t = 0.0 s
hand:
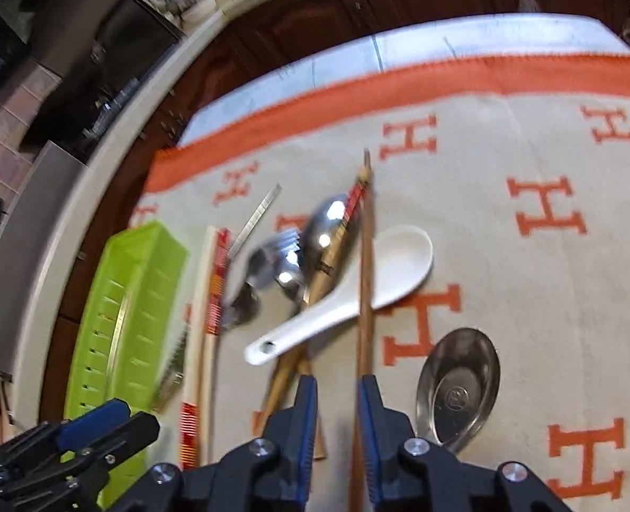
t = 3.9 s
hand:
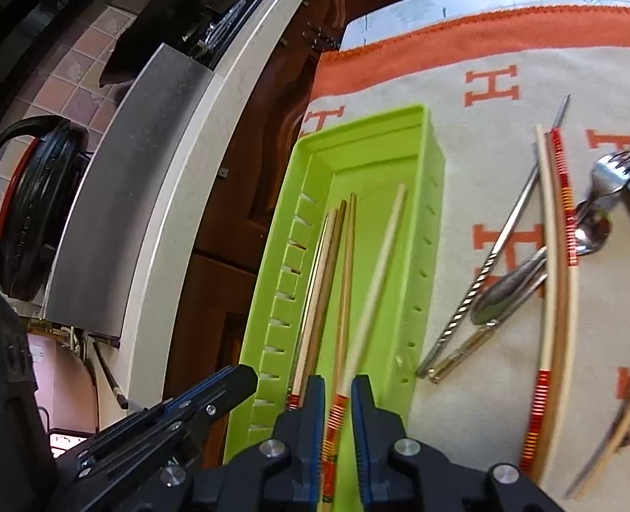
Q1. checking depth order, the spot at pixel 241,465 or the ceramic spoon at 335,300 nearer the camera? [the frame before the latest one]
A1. the spot at pixel 241,465

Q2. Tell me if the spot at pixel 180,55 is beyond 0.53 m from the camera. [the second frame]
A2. no

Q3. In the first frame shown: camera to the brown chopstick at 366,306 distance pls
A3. about 0.173 m

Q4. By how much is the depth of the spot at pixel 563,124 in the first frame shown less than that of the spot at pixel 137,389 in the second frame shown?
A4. 0.064 m

